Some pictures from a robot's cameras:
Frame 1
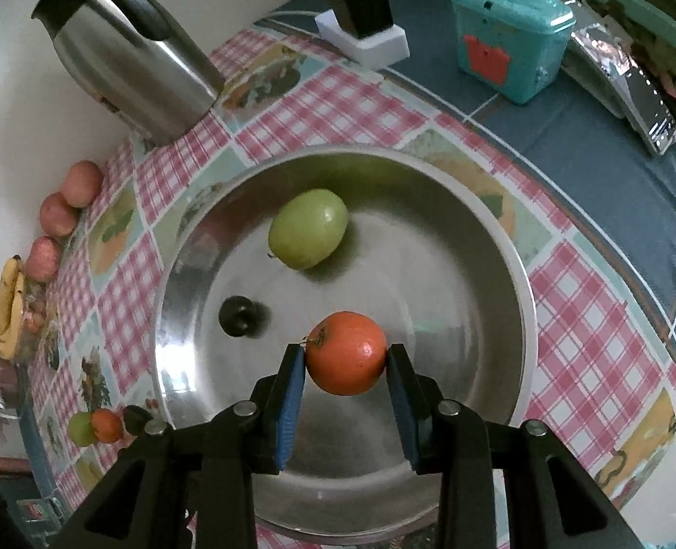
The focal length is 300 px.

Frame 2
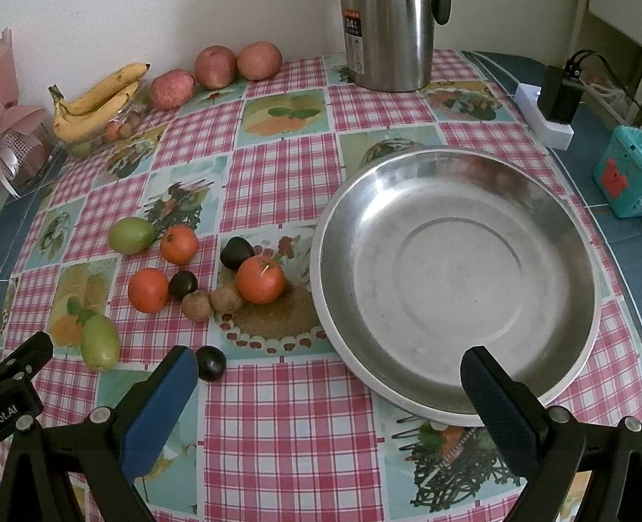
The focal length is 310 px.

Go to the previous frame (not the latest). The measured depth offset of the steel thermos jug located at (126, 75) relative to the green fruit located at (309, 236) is 1.2 inches.
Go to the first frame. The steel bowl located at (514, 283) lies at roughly 4.8 inches from the camera.
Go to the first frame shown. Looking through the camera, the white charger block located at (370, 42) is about 8.0 inches away.
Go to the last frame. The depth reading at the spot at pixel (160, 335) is 9.6 inches.
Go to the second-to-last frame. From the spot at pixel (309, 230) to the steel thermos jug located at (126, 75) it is 10.8 inches.
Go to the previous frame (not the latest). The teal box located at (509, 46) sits 5.2 inches from the camera.
